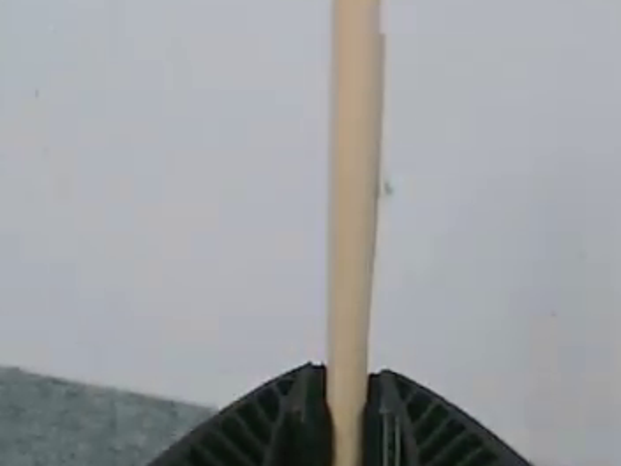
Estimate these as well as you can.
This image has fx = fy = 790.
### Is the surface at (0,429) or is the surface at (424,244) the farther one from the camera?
the surface at (0,429)

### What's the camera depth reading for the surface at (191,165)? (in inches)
15.7 inches

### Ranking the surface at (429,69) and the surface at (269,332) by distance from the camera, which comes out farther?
the surface at (269,332)

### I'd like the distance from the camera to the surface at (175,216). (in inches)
16.5 inches

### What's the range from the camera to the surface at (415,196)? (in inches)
15.1 inches

